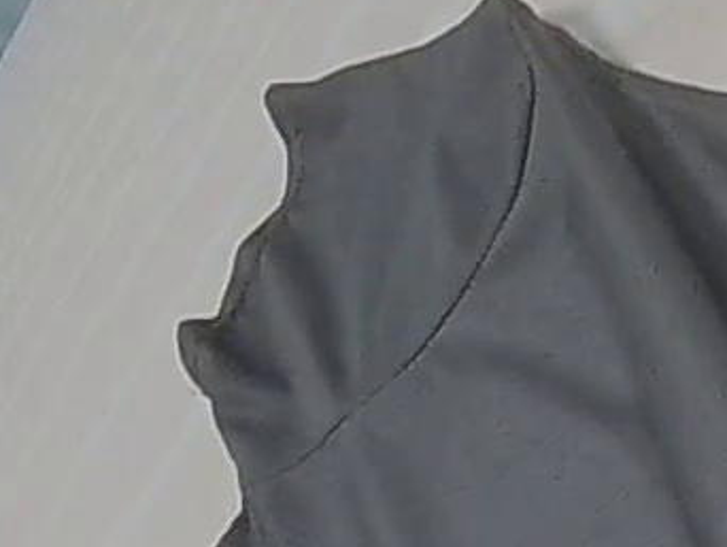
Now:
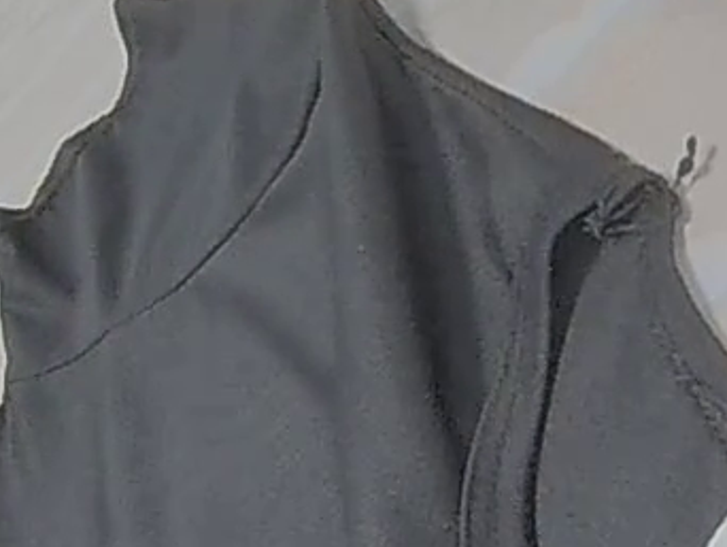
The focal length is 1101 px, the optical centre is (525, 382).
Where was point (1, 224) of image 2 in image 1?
[195, 336]
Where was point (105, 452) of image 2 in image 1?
[377, 533]
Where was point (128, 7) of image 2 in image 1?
[279, 100]
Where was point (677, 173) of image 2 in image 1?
out of view
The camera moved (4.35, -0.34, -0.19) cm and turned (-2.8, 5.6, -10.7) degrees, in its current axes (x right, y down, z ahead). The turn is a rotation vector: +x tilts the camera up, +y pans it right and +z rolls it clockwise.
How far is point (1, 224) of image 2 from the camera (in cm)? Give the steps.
Same point in image 1: (195, 336)
Lens distortion: too large to triangulate
Estimated depth ≈ 38.3 cm
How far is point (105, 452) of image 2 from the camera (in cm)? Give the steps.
Same point in image 1: (377, 533)
Lens distortion: too large to triangulate
Estimated depth ≈ 30.2 cm
